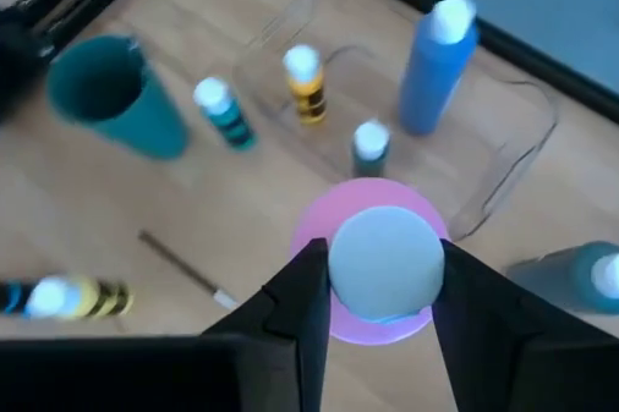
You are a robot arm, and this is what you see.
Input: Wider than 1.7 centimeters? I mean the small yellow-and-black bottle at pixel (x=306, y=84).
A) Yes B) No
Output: A
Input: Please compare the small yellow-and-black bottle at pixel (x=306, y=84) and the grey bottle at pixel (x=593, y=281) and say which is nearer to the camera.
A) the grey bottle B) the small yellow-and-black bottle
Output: A
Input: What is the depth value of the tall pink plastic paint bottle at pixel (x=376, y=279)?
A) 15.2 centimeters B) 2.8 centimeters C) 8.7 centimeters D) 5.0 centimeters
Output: C
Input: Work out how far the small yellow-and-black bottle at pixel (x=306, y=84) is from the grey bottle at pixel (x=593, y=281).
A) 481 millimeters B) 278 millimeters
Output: B
